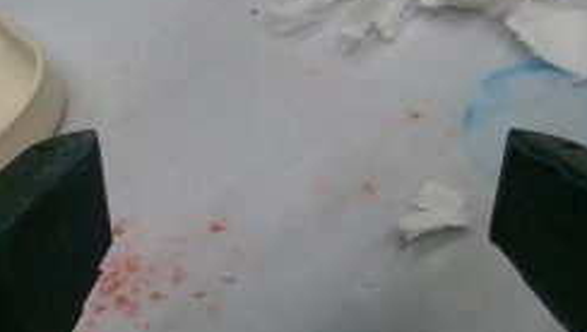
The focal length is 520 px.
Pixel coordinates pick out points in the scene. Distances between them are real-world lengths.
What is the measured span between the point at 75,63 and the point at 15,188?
6.01 inches

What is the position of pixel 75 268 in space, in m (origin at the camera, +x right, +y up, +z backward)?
(-0.038, -0.018, -0.088)

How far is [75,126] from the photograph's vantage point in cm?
19.3

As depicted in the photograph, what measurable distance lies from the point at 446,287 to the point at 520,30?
0.304 ft

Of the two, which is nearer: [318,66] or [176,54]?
[318,66]

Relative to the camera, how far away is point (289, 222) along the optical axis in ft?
0.489

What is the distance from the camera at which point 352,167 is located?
0.156 metres

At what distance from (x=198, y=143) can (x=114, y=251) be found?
4.5 cm

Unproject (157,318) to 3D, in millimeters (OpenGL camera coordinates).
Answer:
(-37, -42, -140)

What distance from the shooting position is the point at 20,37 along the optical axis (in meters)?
0.204

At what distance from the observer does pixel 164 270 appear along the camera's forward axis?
148 mm

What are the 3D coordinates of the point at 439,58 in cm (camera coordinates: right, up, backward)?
(4.7, 3.5, -17.4)

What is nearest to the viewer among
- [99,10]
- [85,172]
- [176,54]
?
[85,172]

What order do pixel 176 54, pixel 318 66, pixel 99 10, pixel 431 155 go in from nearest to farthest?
pixel 431 155
pixel 318 66
pixel 176 54
pixel 99 10

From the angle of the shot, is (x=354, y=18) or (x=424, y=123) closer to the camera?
(x=424, y=123)

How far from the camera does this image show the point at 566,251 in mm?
86

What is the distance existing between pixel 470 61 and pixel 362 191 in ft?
0.191

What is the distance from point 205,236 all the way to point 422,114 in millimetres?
75

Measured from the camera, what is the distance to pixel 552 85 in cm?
15.8

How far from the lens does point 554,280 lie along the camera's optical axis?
8.9cm

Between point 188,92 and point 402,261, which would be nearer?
point 402,261

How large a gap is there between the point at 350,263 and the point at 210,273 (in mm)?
39

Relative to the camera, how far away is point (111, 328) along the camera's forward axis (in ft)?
0.462
